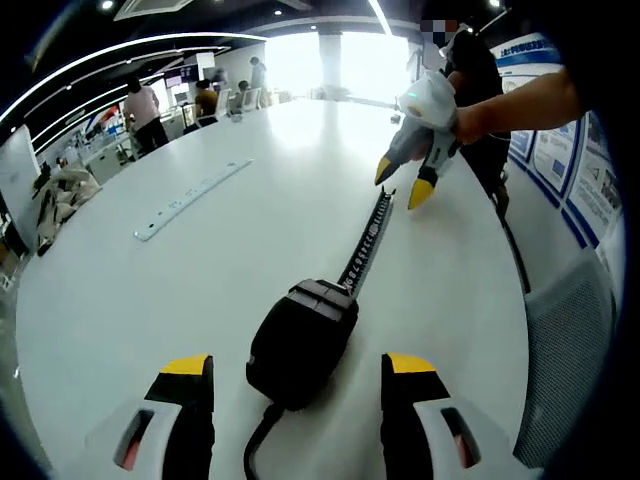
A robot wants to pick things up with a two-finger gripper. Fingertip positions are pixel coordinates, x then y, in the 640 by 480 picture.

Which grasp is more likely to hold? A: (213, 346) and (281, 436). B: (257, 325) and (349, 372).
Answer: B

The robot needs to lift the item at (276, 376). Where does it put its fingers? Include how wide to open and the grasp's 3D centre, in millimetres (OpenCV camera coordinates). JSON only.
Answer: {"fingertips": [[250, 311], [365, 380]], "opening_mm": 86, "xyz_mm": [-2, 56, 120]}

